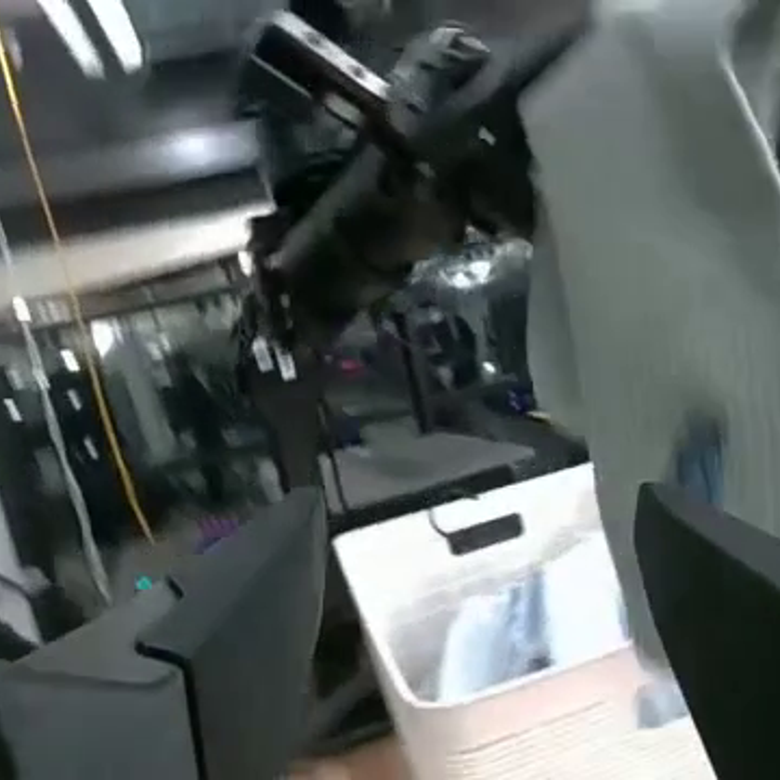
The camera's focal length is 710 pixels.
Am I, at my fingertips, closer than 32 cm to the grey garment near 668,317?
yes
